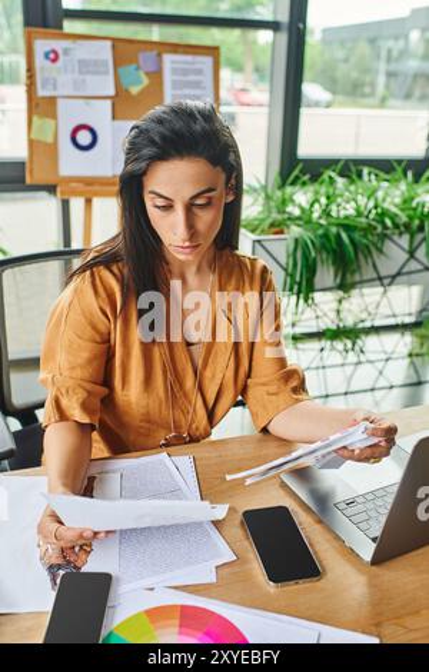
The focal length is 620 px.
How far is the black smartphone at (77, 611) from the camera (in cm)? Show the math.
Edge pixels: (77, 571), (77, 643)
True span parallel to the image plane ≈ 8.7 cm
Span in pixels = 643 - 571 = 72 px
Distance = focal length × true span / span in pixels = 620 × 8.7 / 72 = 74.9 cm
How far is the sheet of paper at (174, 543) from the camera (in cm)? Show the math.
Edge pixels: (89, 558), (235, 557)
True span parallel to the image plane ≈ 20.6 cm
Span in pixels = √((235 - 89)² + (558 - 557)²) = 146 px
Distance = focal length × true span / span in pixels = 620 × 20.6 / 146 = 87.5 cm
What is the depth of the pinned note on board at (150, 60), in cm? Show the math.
Edge pixels: (149, 51), (149, 73)
True span parallel to the image plane ≈ 8.5 cm
Span in pixels = 73 - 51 = 22 px
Distance = focal length × true span / span in pixels = 620 × 8.5 / 22 = 239.5 cm
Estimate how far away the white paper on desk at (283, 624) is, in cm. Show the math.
Edge pixels: (209, 607), (378, 642)
True span parallel to the image plane ≈ 20.7 cm
Span in pixels = √((378 - 209)² + (642 - 607)²) = 173 px
Distance = focal length × true span / span in pixels = 620 × 20.7 / 173 = 74.2 cm
